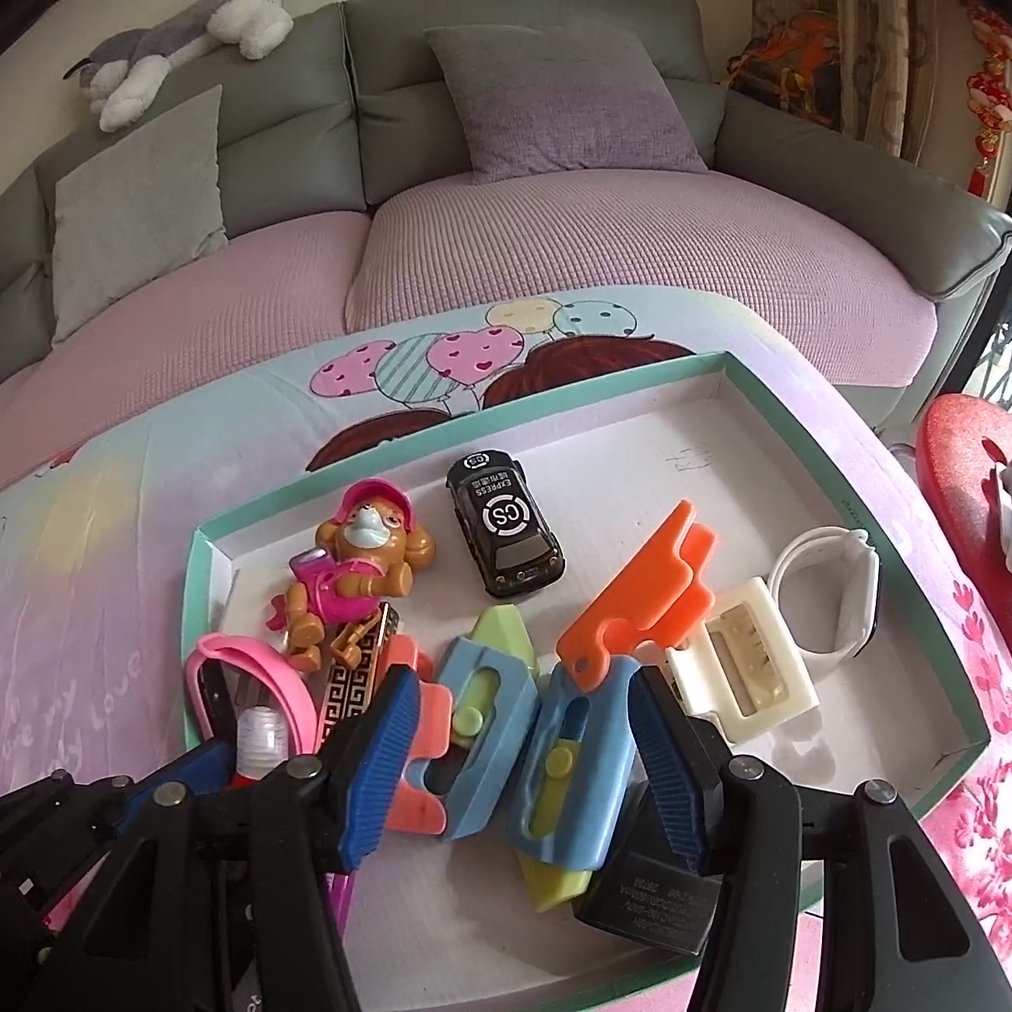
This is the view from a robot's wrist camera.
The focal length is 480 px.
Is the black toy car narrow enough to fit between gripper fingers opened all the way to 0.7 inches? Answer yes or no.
no
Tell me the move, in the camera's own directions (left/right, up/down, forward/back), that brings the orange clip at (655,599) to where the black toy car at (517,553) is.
1.7 inches left, 0.6 inches up, 1.2 inches forward
